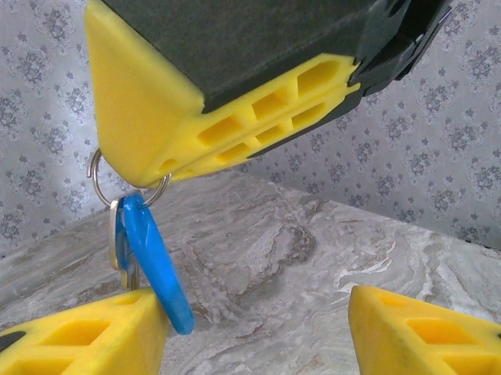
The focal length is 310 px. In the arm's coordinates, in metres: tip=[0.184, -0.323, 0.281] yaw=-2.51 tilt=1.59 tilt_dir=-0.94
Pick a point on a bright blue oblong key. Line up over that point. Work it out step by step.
Bright blue oblong key: pixel (151, 262)
Going straight down, the gripper lands at: (258, 303)
Gap right in the image: about -0.028 m
Gap up in the image: about -0.006 m, after correcting for the viewing angle (in raw pixels, the point is above the landing spot)
Image right, in the arm's axes = (cos(yaw), sin(yaw)) = (cos(-2.51), sin(-2.51)) = (-0.807, -0.590)
Image up, in the arm's axes = (-sin(yaw), cos(yaw)) = (0.590, -0.807)
Move = gap right * image right + gap up * image up = -0.028 * (-0.807, -0.590) + (-0.006) * (0.590, -0.807) = (0.019, 0.021) m
New position = tip + move = (0.184, -0.323) + (0.019, 0.021) = (0.203, -0.302) m
Length of the move = sqrt(0.019^2 + 0.021^2) = 0.028 m
Already lined up (within 0.02 m)? 0.028 >= 0.02, so no
